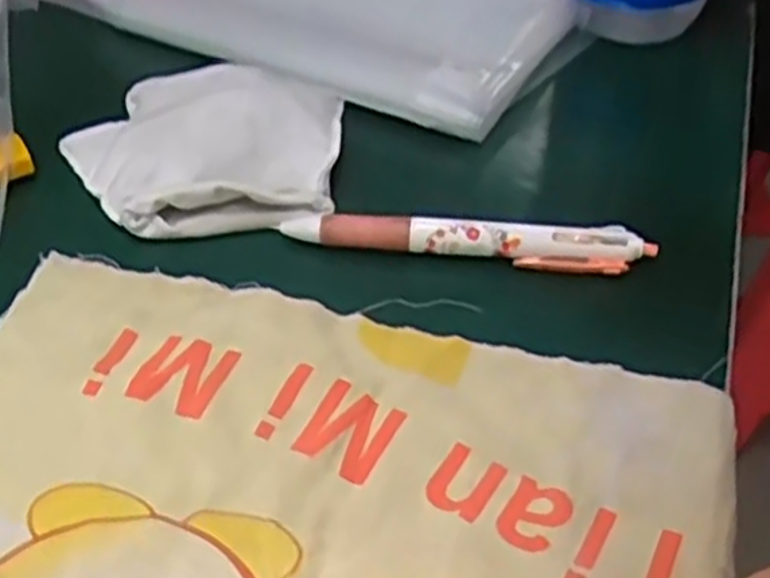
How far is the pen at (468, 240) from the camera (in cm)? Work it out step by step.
Opposite edges: (281, 233), (659, 250)
True size across the line of sight ≈ 14.6 cm
Size in the image = √((659 − 281)² + (250 − 233)²) = 378 px
Focal length ≈ 910 px
Depth = focal length × true size / size in the image = 910 × 14.6 / 378 = 35.1 cm
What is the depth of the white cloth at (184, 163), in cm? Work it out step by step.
Opposite edges: (58, 144), (340, 151)
True size across the line of sight ≈ 12.0 cm
Size in the image = √((340 − 58)² + (151 − 144)²) = 282 px
Depth = focal length × true size / size in the image = 910 × 12.0 / 282 = 38.7 cm
